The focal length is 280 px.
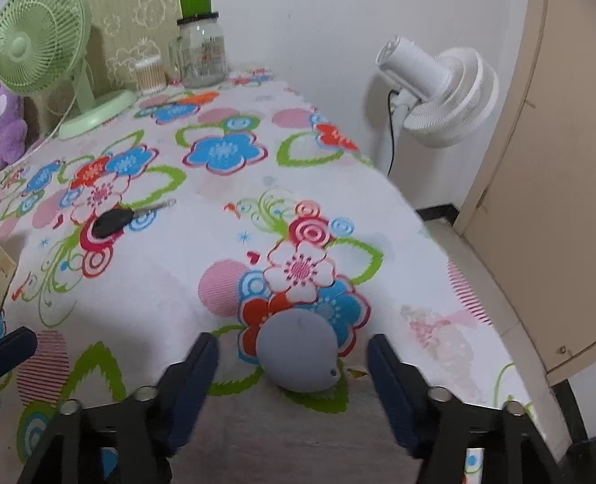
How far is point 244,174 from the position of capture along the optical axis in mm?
227

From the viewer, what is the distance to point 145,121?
0.330m

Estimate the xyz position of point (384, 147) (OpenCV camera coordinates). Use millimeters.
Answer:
(272, -303, 821)

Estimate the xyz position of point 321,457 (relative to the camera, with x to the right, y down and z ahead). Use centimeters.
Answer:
(1.1, 9.3, 9.4)

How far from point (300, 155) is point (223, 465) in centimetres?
23.9

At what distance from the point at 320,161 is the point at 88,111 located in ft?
1.493

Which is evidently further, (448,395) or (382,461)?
(382,461)

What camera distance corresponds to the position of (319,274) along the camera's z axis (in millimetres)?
159

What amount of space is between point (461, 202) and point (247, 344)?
4.277 feet

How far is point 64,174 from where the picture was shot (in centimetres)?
25.6

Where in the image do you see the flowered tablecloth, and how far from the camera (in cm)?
[221,237], 17.8 cm

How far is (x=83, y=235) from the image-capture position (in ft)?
0.597

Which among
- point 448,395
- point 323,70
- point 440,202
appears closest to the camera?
point 448,395

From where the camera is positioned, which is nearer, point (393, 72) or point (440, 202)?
point (393, 72)

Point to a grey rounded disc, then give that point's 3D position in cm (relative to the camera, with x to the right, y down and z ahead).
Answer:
(297,352), at (0.0, 5.0, 12.0)

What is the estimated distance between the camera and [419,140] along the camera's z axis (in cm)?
57.3

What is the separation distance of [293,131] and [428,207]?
1.067m

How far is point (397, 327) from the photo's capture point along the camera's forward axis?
137 millimetres

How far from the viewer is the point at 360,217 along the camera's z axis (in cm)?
19.3
